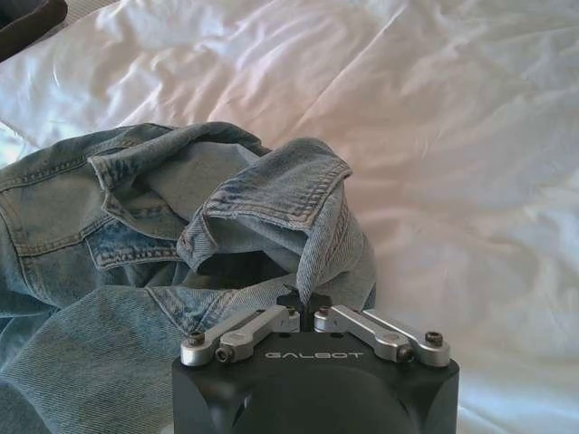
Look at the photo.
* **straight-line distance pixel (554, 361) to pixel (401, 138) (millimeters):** 320
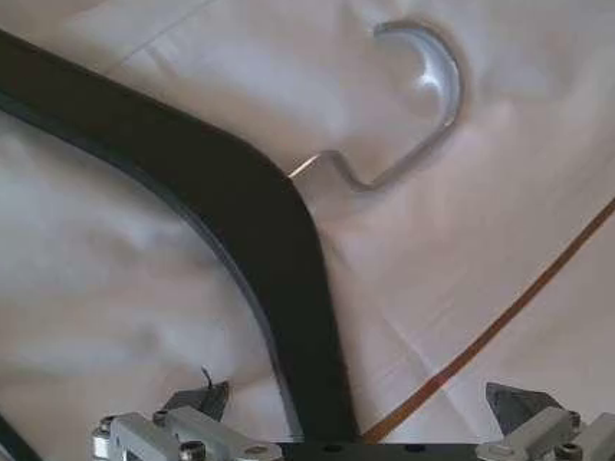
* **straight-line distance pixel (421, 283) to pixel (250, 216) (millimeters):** 77
